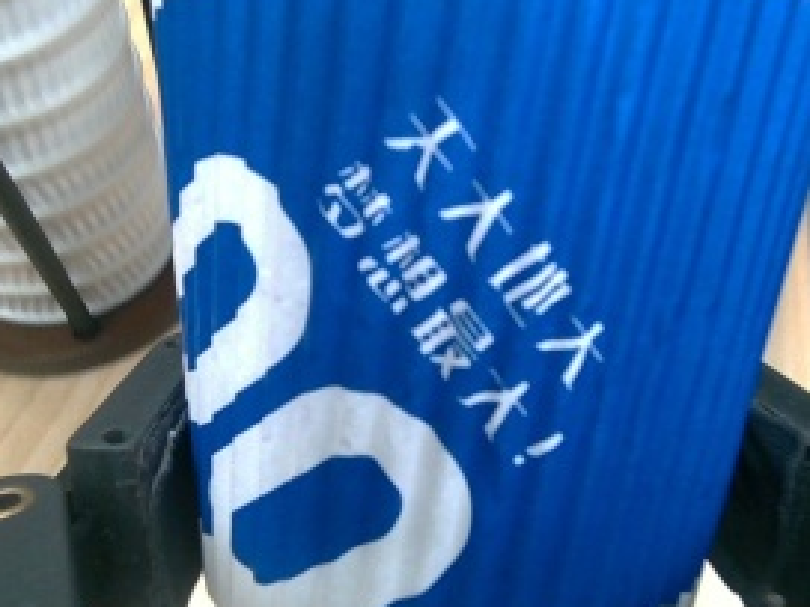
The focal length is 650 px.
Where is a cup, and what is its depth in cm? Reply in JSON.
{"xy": [492, 156], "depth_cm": 4.7}
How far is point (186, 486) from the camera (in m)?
0.08
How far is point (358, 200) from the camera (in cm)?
4.9
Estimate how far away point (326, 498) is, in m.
0.06
